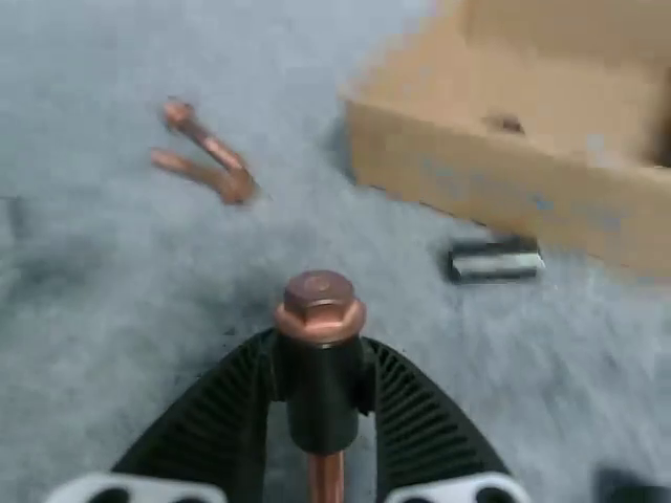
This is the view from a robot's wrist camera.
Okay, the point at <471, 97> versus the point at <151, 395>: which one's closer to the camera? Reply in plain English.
the point at <151, 395>

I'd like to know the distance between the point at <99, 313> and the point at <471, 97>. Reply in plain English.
I get 0.246 m.

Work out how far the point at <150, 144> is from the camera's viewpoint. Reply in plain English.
Estimated at 0.317 m.

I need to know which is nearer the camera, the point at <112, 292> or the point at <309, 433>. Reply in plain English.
Looks like the point at <309, 433>.

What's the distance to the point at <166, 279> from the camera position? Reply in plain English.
It's about 0.238 m away.

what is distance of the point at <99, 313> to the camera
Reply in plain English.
Roughly 0.231 m.

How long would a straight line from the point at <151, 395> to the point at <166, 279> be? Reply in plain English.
About 0.062 m apart.

